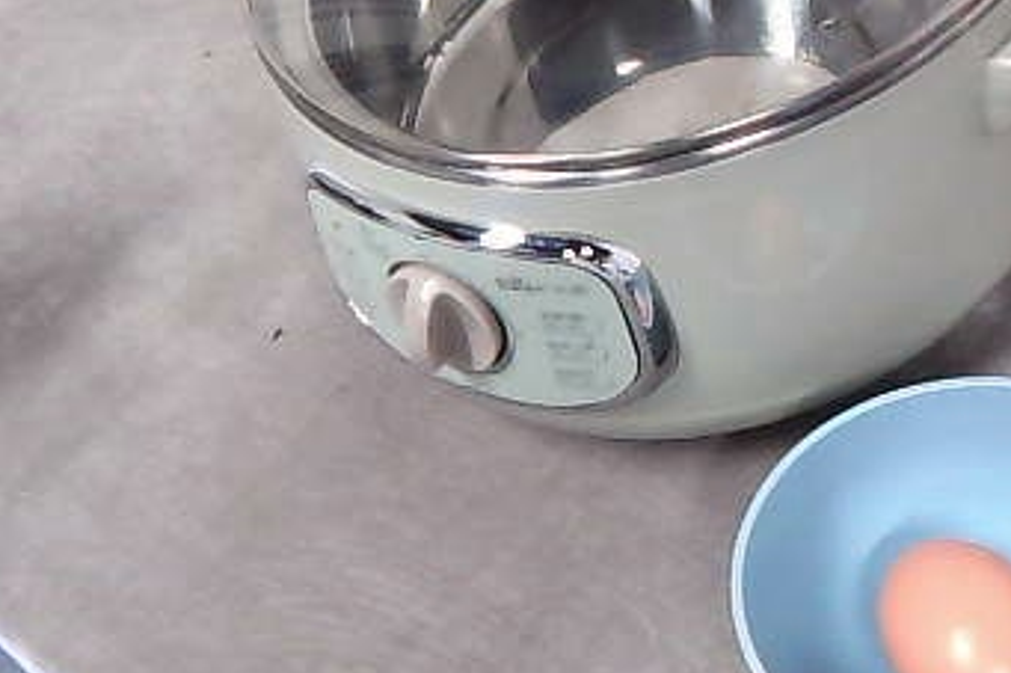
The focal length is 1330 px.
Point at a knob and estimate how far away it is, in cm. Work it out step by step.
Pixel: (446, 321)
Endpoints: (401, 318), (499, 318)
Size in the image = 499 - 401 = 98 px
Actual size ≈ 2.9 cm
Distance = focal length × actual size / size in the image = 1330 × 2.9 / 98 = 39.4 cm
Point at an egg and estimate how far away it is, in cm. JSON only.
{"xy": [973, 635], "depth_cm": 34.3}
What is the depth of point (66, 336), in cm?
55.0
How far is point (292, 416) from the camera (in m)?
0.49
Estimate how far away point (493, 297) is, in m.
0.36
